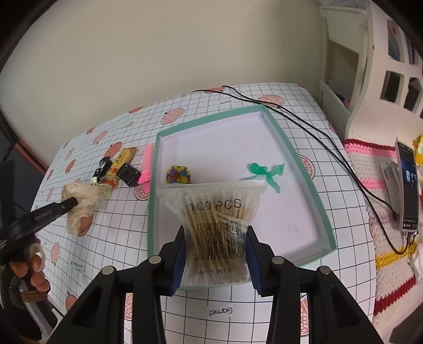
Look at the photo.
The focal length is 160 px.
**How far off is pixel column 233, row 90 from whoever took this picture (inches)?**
around 15.8 in

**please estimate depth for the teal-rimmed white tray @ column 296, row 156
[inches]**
around 8.7 in

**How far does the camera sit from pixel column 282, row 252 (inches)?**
around 7.1 in

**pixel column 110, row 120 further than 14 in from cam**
yep

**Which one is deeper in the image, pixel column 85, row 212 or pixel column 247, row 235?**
pixel column 85, row 212

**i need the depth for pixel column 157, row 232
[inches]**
around 9.0 in

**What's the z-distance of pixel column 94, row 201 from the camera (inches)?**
around 9.8 in

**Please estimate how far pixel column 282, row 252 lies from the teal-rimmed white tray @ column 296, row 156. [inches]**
around 5.5 in

